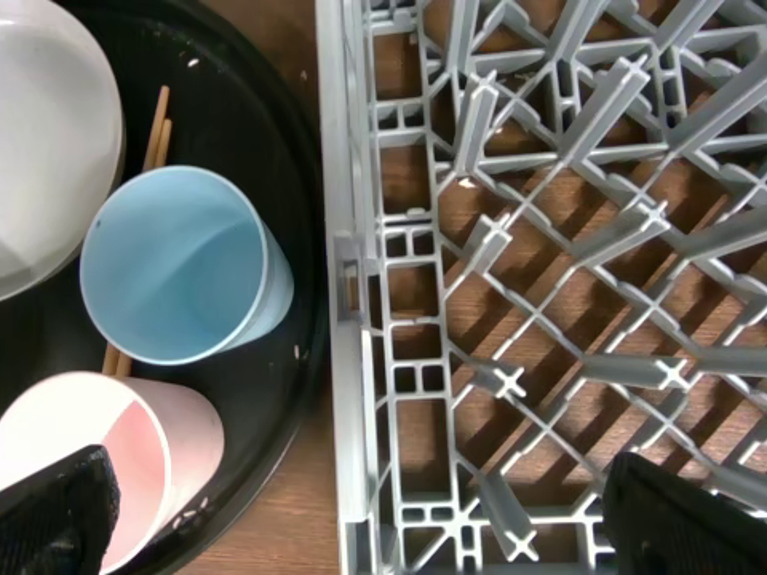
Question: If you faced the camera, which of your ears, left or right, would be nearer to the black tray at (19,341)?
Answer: right

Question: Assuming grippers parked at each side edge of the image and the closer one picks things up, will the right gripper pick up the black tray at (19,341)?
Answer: no

